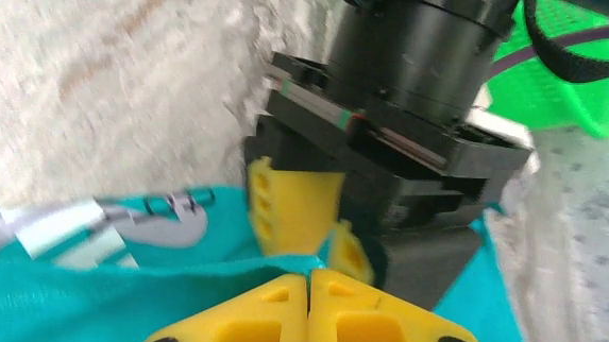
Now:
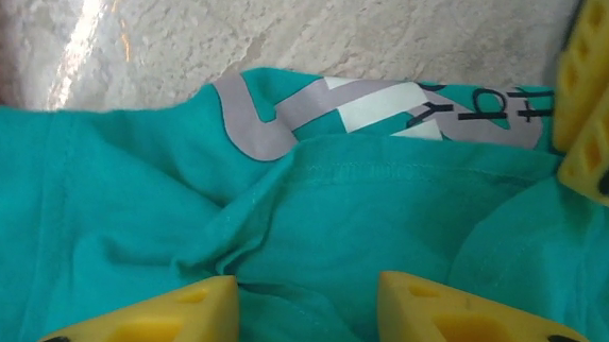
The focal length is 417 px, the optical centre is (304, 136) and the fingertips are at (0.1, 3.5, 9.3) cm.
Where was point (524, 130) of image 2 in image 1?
[193, 222]
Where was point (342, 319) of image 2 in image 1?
out of view
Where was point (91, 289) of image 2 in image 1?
out of view
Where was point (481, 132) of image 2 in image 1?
[158, 232]
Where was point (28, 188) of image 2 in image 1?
out of view
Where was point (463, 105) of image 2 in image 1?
[137, 209]
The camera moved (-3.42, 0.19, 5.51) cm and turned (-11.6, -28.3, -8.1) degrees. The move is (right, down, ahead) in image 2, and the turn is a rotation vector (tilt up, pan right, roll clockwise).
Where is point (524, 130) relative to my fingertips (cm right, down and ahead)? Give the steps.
Match in image 1: (193, 222)
Lens distortion: small
Corrected for the turn = (193, 222) rotated by (11.6, 28.3, 8.1) degrees = (399, 133)
Disparity in x = 399 - 524 = -125 px
Pixels from centre = 399 - 304 = 95 px
Depth = (focal length · move right - pixels from centre · move ahead) / disparity = (417 · (-3.42) - 95 · 5.51) / (-125) = (-1426.14 - 523.45) / (-125) = -1949.59 / (-125) = 15.6 cm
Right of the camera = (x - centre x) · depth / focal length = (524 - 304) · 15.6 / 417 = 8.2 cm
Down from the camera = (y - centre y) · depth / focal length = (130 - 136) · 15.6 / 417 = -0.2 cm
From the fingertips = (right, down, depth) - fingertips = (8.2, -0.2, 15.6) - (0.1, 3.5, 9.3) = (8.1, -3.7, 6.3) cm
Between the fingers? no
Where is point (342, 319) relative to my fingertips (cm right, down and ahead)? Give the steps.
Match in image 1: out of view, so can't triangulate
Depth ≈ 13.1 cm
Right of the camera = (x - centre x) · depth / focal length = (342 - 304) · 13.1 / 417 = 1.2 cm
Down from the camera = (y - centre y) · depth / focal length = (319 - 136) · 13.1 / 417 = 5.7 cm
From the fingertips = (right, down, depth) - fingertips = (1.2, 5.7, 13.1) - (0.1, 3.5, 9.3) = (1.1, 2.2, 3.8) cm
Between the fingers? no
